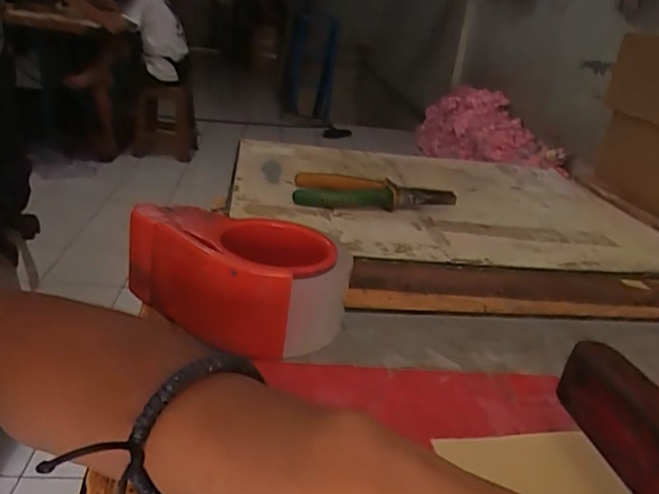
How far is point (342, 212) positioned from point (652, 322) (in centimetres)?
29.3

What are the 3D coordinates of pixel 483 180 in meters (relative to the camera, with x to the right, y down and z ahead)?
(0.215, -0.093, 0.759)

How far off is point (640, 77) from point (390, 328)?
864 millimetres

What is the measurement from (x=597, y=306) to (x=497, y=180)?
1.106 feet

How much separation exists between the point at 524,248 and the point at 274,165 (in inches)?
12.22

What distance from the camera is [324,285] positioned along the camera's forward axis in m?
0.341

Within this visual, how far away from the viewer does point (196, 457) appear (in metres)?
0.172

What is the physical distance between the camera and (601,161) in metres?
0.855

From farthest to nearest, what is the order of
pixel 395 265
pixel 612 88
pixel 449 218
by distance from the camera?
1. pixel 612 88
2. pixel 449 218
3. pixel 395 265

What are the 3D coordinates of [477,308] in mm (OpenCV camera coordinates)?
(115, 47, 422)

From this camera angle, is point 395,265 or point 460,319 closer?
point 460,319

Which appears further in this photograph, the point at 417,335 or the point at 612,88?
the point at 612,88

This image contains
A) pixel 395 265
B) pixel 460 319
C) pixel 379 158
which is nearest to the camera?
pixel 460 319

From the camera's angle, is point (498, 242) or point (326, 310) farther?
point (498, 242)

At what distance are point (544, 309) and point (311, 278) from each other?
8.65 inches

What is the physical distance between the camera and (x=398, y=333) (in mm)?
368

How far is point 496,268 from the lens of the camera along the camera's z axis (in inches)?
19.44

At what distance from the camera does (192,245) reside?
1.029 ft

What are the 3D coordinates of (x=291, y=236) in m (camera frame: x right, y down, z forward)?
(-0.026, -0.007, 0.364)

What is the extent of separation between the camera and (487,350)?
36.6 centimetres

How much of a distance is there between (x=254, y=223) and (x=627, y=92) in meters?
0.904

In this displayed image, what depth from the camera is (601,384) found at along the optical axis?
0.241 metres

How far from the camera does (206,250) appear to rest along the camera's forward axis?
1.038 feet
